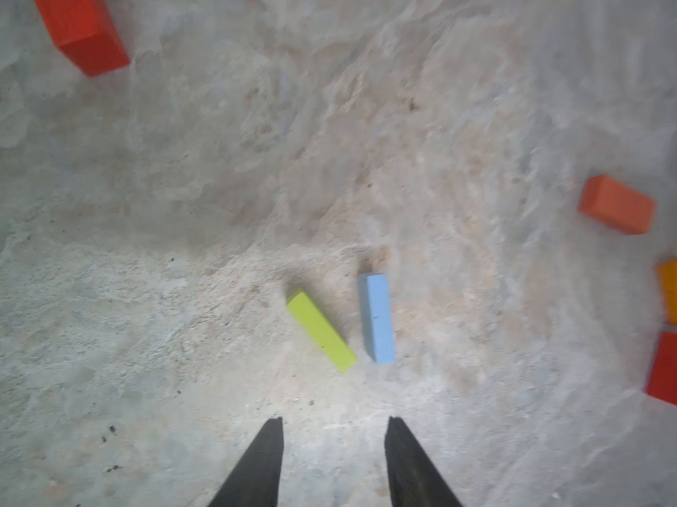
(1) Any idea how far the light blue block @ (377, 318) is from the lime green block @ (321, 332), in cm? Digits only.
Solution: 4.1
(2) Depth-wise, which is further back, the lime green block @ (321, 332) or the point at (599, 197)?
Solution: point at (599, 197)
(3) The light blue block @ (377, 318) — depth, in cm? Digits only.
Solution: 20.0
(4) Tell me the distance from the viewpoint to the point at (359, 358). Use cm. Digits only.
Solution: 22.7
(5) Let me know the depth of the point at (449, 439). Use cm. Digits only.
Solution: 24.0
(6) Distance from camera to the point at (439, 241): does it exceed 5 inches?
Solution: Yes
